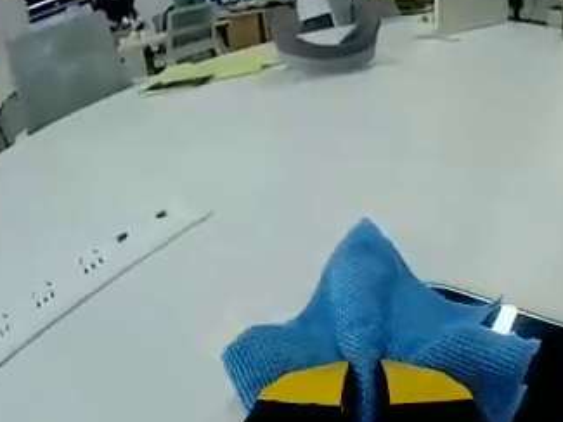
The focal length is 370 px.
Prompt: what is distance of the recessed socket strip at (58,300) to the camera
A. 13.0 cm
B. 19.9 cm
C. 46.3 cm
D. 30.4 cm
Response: B

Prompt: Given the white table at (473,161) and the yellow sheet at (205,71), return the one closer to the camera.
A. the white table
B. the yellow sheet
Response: A

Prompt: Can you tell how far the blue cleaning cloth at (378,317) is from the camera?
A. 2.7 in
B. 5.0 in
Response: B

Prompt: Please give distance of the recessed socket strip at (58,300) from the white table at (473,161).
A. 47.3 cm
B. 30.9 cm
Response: B

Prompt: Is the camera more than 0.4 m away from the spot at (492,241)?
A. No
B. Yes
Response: A

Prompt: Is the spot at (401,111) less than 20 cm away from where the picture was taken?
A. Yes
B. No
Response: B

